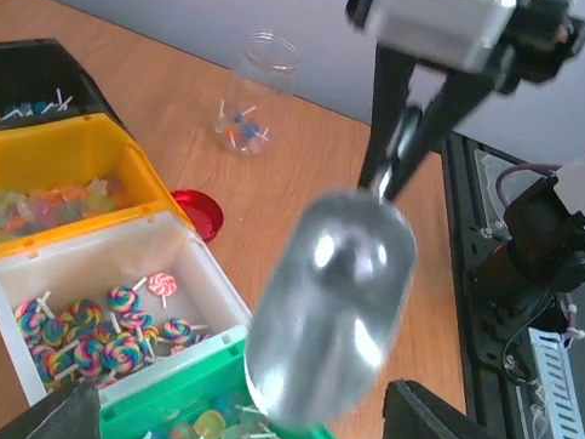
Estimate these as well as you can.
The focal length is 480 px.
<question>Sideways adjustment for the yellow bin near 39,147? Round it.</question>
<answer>left by 7 inches</answer>
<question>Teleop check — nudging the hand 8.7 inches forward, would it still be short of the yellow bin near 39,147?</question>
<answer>yep</answer>
